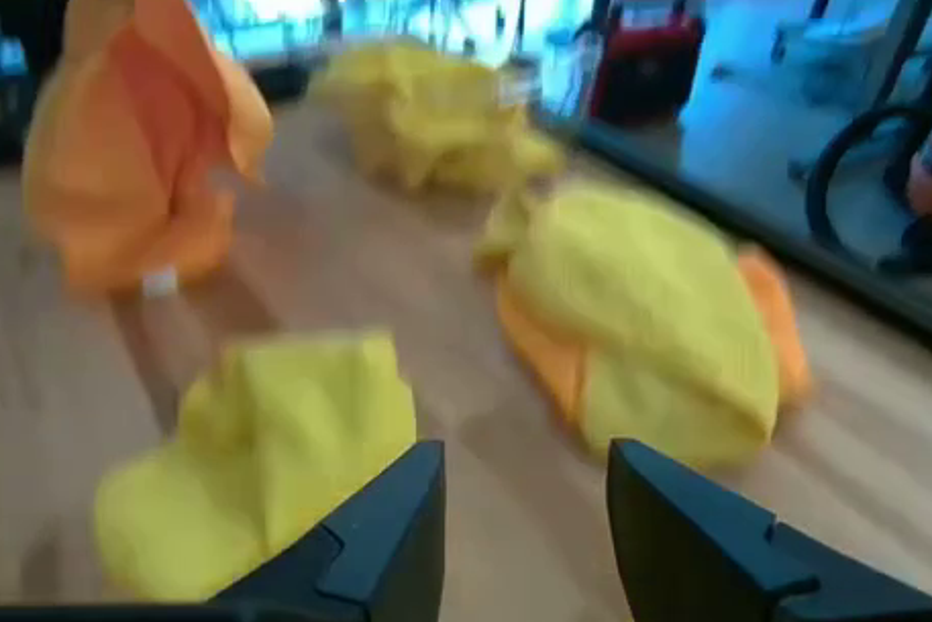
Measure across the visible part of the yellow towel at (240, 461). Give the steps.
Physical span: about 15.5 cm
Endpoints: (108, 570), (390, 339)
Apparent span = sqrt((390 - 108)^2 + (570 - 339)^2) = 365 px
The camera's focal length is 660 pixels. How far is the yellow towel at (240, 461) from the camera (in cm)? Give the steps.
Distance = focal length * physical span / apparent span = 660 * 15.5 / 365 = 28.0 cm
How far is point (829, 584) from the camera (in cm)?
6.1
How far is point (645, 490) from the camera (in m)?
0.087
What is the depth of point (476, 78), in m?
0.537
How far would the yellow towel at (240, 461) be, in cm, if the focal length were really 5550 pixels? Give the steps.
Distance = focal length * physical span / apparent span = 5550 * 15.5 / 365 = 235.7 cm
